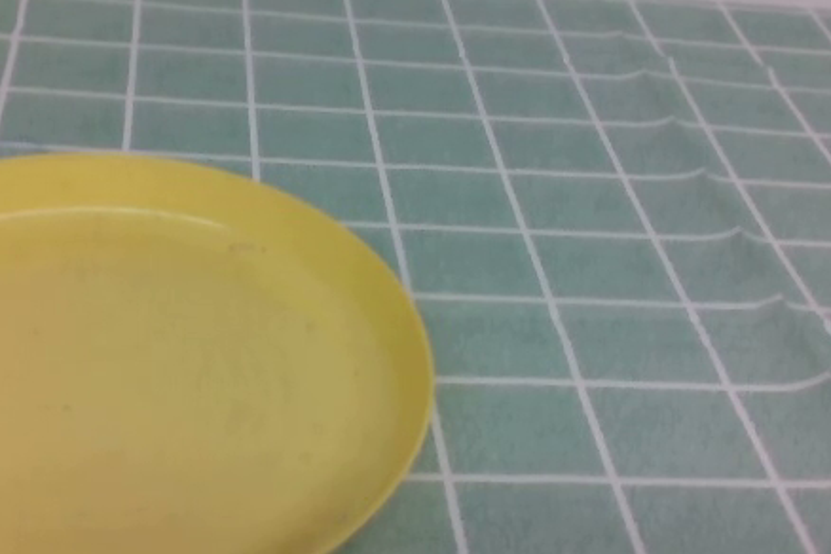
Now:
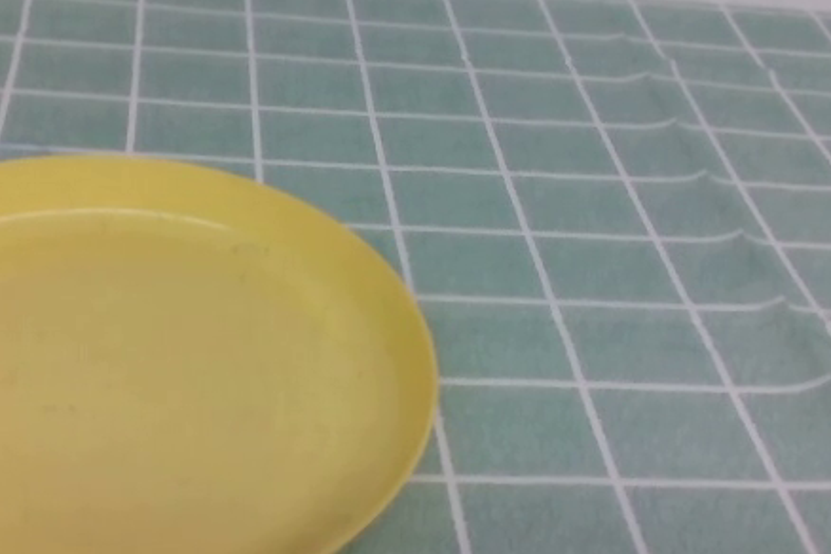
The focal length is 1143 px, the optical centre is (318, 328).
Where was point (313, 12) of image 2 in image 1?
[311, 10]
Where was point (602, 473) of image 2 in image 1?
[599, 472]
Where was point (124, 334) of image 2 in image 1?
[120, 333]
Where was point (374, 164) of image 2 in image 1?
[372, 162]
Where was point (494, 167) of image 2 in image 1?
[491, 165]
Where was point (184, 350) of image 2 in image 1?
[181, 348]
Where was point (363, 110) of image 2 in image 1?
[360, 108]
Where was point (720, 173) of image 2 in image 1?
[718, 171]
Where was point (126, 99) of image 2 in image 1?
[122, 97]
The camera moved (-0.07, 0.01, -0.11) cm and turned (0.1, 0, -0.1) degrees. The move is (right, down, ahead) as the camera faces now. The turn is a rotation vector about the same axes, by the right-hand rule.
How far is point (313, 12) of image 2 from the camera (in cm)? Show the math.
Same point in image 1: (311, 10)
Lens distortion: small
Corrected for the turn = (311, 10) rotated by (-0.1, 0, 0.1) degrees = (312, 12)
Parallax in x = 312 - 313 = -1 px, too small to triangulate
Depth ≈ 52.7 cm
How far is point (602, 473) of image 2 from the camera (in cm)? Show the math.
Same point in image 1: (599, 472)
Lens distortion: small
Corrected for the turn = (599, 472) rotated by (-0.1, 0, 0.1) degrees = (599, 475)
Parallax in x = 599 - 602 = -3 px, too small to triangulate
Depth ≈ 32.9 cm
